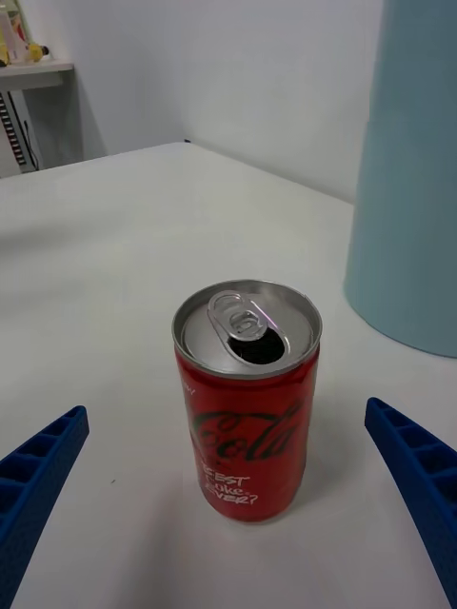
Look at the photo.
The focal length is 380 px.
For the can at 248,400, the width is 5 centimetres.
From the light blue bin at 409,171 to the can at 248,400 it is 17 centimetres.
